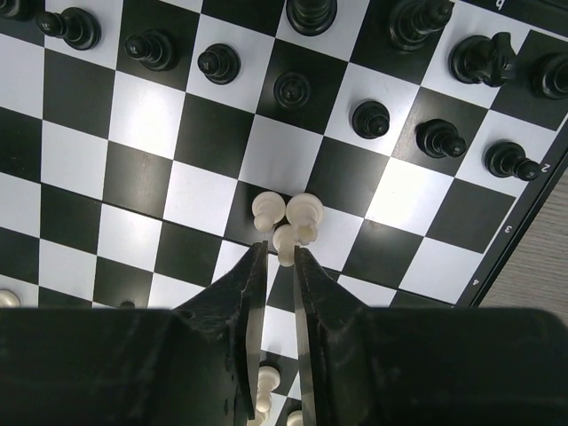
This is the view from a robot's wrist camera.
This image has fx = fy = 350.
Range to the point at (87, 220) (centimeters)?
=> 17.7 cm
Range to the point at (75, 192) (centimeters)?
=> 17.2 cm
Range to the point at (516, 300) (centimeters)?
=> 19.9 cm
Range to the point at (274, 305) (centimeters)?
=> 19.0 cm
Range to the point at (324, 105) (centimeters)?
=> 14.9 cm
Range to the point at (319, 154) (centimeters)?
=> 15.7 cm
